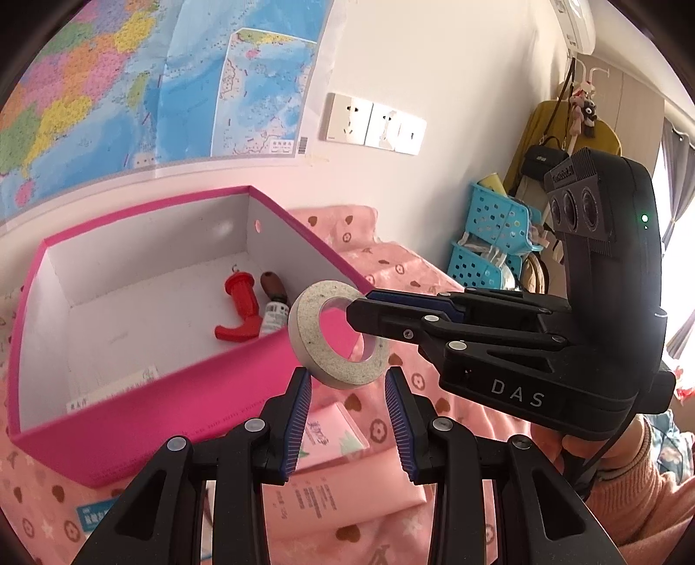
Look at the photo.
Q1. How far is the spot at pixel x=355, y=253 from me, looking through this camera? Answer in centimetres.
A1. 46.7 centimetres.

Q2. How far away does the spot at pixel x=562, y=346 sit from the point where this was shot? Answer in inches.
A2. 3.4 inches.

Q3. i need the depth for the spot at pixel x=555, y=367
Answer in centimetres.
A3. 7.5 centimetres.

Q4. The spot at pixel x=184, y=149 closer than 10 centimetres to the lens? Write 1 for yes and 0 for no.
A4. 0

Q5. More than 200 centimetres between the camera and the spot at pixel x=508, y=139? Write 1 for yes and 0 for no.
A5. 0

